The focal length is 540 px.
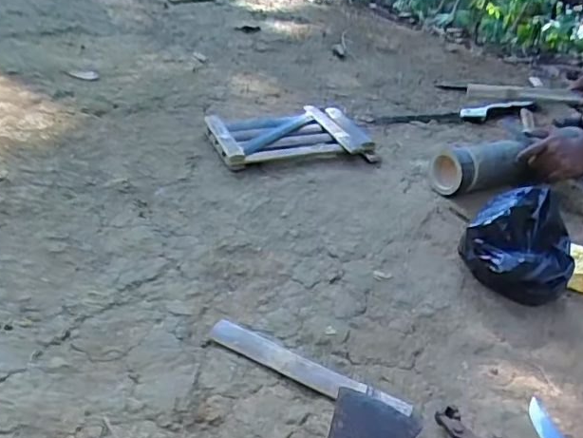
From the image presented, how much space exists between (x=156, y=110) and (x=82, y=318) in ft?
2.449

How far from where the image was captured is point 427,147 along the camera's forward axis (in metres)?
1.315

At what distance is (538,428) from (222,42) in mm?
1722

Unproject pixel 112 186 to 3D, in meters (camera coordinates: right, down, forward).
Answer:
(-0.342, -0.062, 1.021)

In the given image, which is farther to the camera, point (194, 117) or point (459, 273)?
point (194, 117)

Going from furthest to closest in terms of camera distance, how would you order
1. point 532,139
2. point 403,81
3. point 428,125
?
point 403,81, point 428,125, point 532,139

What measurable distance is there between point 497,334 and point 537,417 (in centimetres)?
13.8

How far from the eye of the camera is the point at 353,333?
0.763 m

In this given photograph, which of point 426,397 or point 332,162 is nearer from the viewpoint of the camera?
point 426,397

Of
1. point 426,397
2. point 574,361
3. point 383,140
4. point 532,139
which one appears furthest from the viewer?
point 383,140

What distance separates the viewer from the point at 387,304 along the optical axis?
818mm

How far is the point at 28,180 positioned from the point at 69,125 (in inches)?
9.02

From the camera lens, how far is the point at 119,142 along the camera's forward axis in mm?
1166

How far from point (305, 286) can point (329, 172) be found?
377 mm

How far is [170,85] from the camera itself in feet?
4.974

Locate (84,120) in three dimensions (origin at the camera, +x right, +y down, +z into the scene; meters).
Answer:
(-0.481, -0.230, 1.241)

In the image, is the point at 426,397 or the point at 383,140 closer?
the point at 426,397

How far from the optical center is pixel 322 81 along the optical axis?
166.3 centimetres

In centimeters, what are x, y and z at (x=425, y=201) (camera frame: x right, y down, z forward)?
(27.0, -3.5, 108.3)

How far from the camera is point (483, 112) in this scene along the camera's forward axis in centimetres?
150.5

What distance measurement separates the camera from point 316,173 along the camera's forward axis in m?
1.127

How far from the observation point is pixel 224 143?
3.793 ft

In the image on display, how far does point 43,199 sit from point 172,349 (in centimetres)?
44.8
